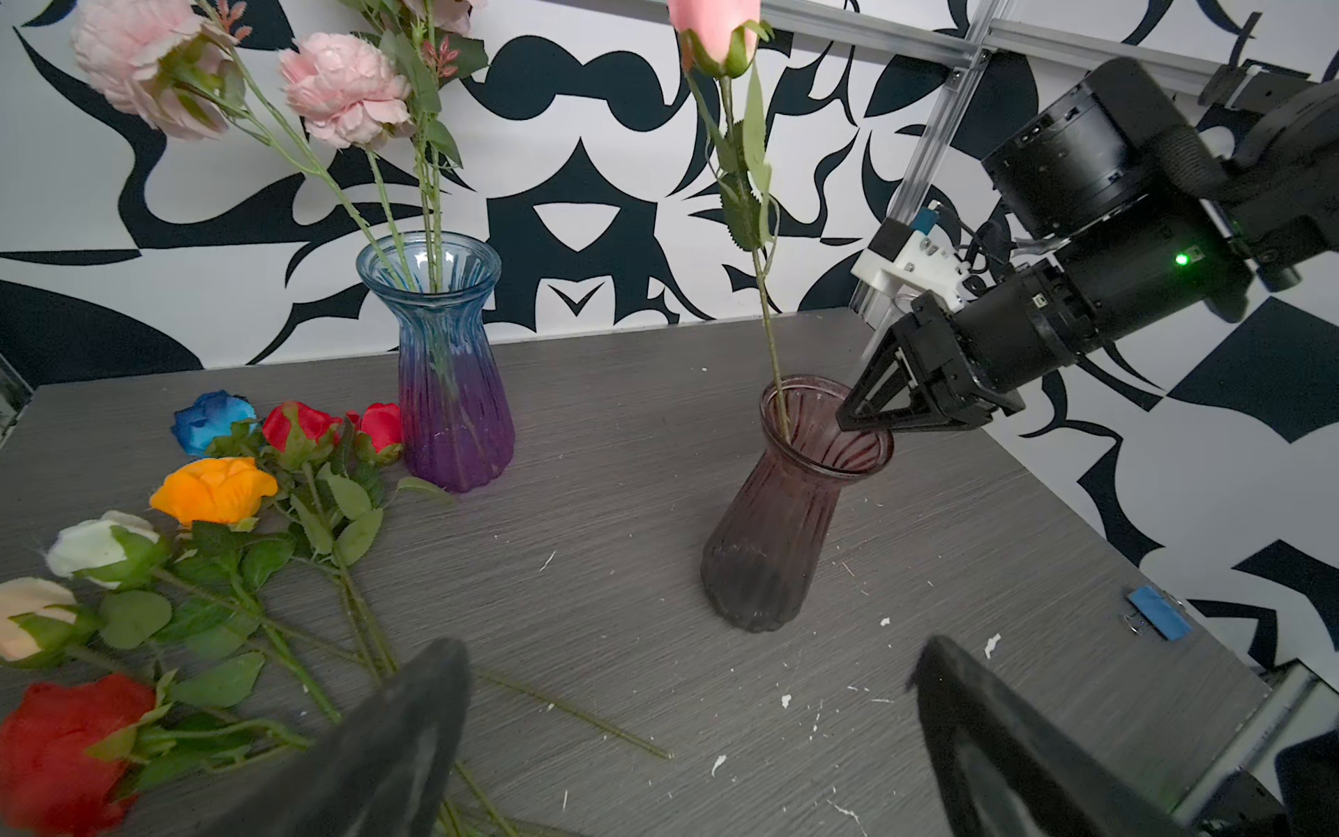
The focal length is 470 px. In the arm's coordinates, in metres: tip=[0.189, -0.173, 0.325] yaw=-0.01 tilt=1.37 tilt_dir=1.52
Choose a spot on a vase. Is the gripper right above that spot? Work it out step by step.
Vase: pixel (453, 399)
Going straight down, the gripper lands: below the image
Error right in the image ≈ -0.171 m
Error up in the image ≈ 0.289 m
Image right, in the arm's axes = (cos(yaw), sin(yaw)) = (cos(-0.01), sin(-0.01)) = (1.000, -0.010)
Image up, in the arm's axes = (-sin(yaw), cos(yaw)) = (0.010, 1.000)
Move = error right × image right + error up × image up = -0.171 × (1.000, -0.010) + 0.289 × (0.010, 1.000) = (-0.168, 0.291) m
Target = tip + move = (0.189, -0.173) + (-0.168, 0.291) = (0.021, 0.118) m
Length of the move = √((-0.168)² + 0.291²) = 0.336 m
Lined up (within 0.02 m)? 0.336 ≥ 0.02, so no
